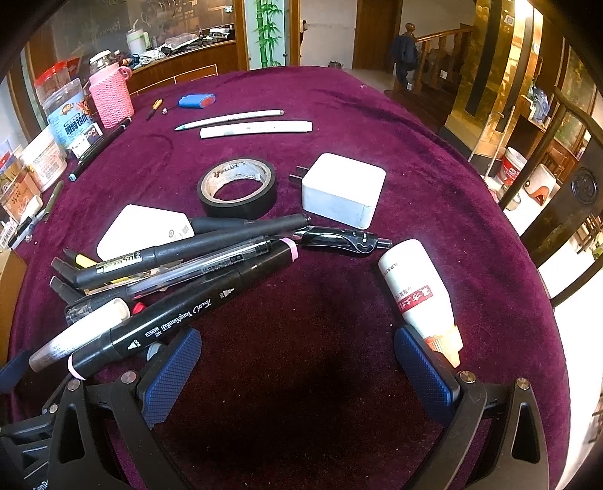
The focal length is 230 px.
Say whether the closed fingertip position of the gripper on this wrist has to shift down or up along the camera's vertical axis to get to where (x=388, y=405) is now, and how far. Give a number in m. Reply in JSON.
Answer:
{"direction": "down", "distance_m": 0.035}

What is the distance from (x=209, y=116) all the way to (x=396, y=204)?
27.7 cm

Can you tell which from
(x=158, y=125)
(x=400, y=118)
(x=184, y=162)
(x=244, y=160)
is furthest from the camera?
(x=158, y=125)

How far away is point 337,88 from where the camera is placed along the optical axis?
326 mm

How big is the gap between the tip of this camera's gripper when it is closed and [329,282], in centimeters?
2.9

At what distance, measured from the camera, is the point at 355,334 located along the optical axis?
11.3 centimetres

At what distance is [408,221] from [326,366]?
117 millimetres

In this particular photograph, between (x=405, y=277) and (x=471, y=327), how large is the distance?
0.210 ft

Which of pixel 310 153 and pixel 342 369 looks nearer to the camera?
pixel 342 369

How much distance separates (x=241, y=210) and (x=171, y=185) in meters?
0.096

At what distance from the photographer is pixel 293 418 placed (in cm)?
9.1

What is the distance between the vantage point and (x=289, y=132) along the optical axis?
22.6cm

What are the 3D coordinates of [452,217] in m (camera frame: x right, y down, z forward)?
(0.128, -0.035, 0.159)

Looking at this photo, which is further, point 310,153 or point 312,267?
point 310,153

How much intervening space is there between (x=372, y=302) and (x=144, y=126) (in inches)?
16.59

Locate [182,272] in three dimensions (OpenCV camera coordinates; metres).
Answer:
(-0.058, 0.006, 0.107)

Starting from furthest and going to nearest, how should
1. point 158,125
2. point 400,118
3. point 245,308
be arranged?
point 158,125
point 400,118
point 245,308

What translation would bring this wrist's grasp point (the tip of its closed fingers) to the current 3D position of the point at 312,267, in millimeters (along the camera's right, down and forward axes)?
(7, -32, 6)

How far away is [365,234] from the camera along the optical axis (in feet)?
0.444

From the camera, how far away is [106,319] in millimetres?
87

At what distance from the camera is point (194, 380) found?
99mm

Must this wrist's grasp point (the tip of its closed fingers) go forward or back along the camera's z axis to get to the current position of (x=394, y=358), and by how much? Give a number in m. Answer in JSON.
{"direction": "back", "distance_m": 0.024}

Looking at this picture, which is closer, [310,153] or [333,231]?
[333,231]

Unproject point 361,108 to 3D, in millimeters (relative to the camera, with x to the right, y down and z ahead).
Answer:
(91, -218, 273)

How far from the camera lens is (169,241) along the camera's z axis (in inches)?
4.62

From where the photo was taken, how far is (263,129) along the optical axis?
0.220 metres

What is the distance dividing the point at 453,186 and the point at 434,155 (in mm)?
51
